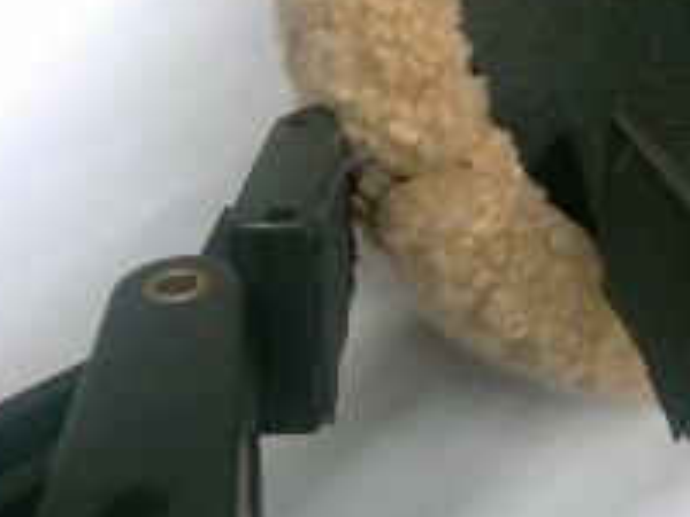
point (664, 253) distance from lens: 8.7 cm
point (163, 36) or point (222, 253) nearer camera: point (222, 253)
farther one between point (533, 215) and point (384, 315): point (384, 315)
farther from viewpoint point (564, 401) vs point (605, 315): point (564, 401)
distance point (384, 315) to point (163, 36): 7.2 cm
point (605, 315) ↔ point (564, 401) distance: 2.6 cm
